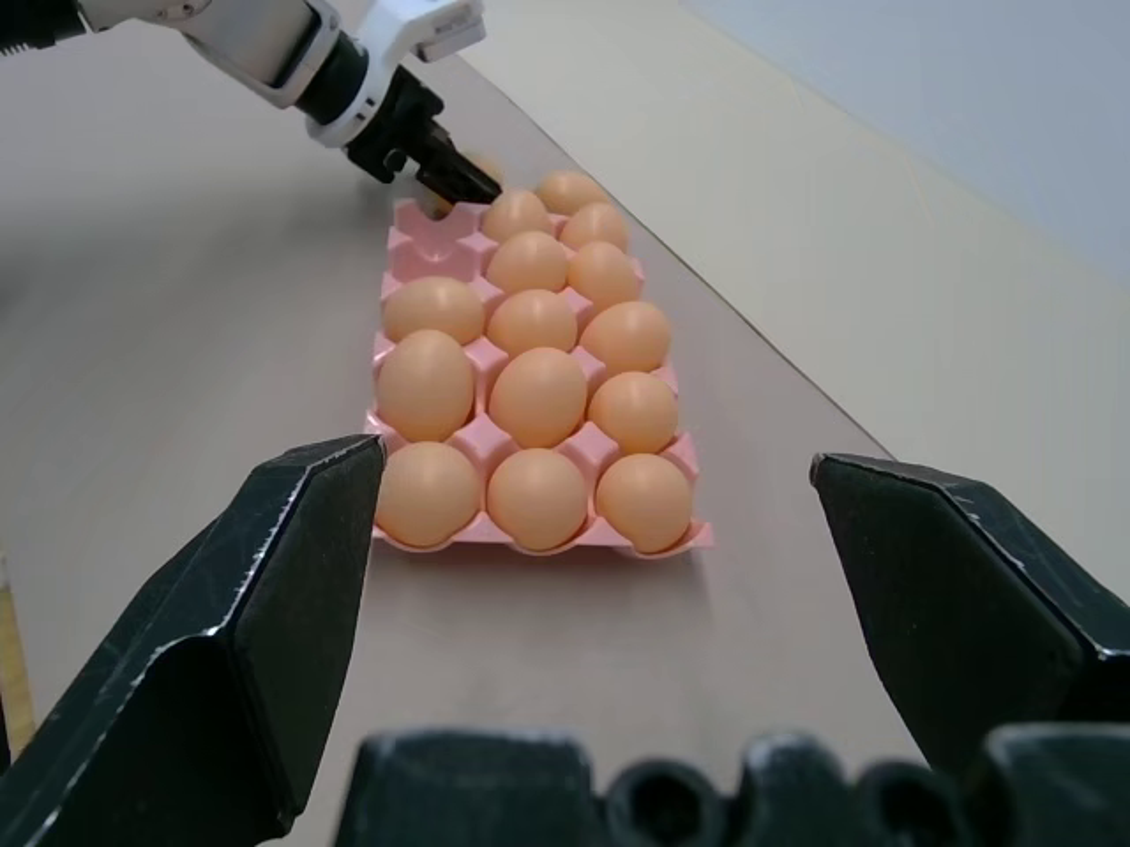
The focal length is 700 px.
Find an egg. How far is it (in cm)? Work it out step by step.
Position in the image: (535, 493)
Opposite edges: (503, 462), (574, 533)
Span in the image = sqrt((574 - 503)^2 + (533 - 462)^2) = 100 px
True span: about 3.7 cm
Depth = focal length * true span / span in the image = 700 * 3.7 / 100 = 25.9 cm
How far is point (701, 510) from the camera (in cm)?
30.7
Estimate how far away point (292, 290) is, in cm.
36.4
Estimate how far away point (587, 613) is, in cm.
26.1
